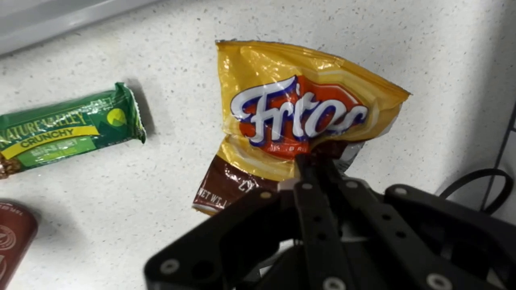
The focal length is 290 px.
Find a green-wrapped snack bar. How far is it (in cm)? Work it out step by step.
Position in the image: (54, 132)
Opposite edges: (59, 103), (72, 155)
Size in pixels = sqrt((72 - 59)^2 + (155 - 103)^2) = 54 px
Real size ≈ 4.1 cm
Depth = focal length * real size / size in pixels = 290 * 4.1 / 54 = 22.0 cm
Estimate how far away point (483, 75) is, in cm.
31.8
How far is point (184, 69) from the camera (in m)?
0.242
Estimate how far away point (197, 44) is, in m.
0.235
